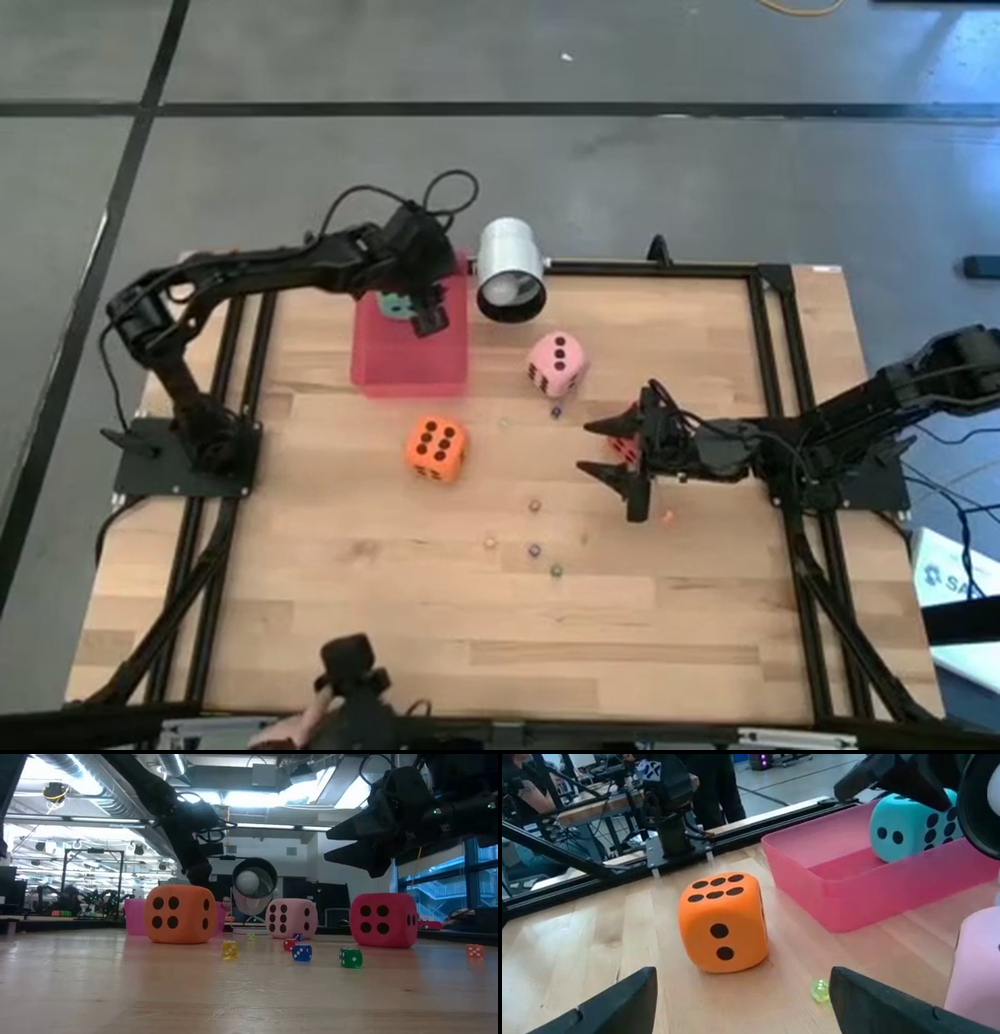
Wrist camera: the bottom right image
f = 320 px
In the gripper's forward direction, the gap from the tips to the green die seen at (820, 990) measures 14.0 centimeters.
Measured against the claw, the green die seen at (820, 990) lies right.
